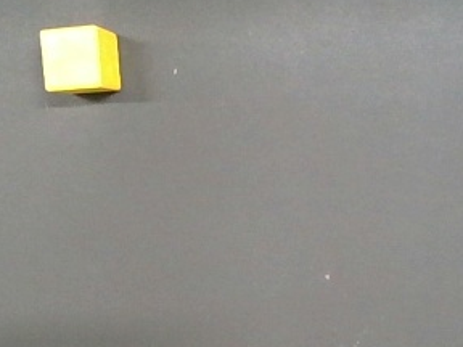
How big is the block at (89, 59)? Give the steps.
True span ≈ 6.4 cm
Edge pixels: (42, 63), (117, 57)
Span in the image = sqrt((117 - 42)^2 + (63 - 57)^2) = 75 px
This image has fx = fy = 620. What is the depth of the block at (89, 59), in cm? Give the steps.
Depth = focal length * true span / span in the image = 620 * 6.4 / 75 = 52.9 cm
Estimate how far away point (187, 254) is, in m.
0.587
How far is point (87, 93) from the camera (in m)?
0.562
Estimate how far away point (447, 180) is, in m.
0.567
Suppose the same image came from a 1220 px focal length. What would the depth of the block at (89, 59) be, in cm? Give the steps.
Depth = focal length * true span / span in the image = 1220 * 6.4 / 75 = 104.1 cm
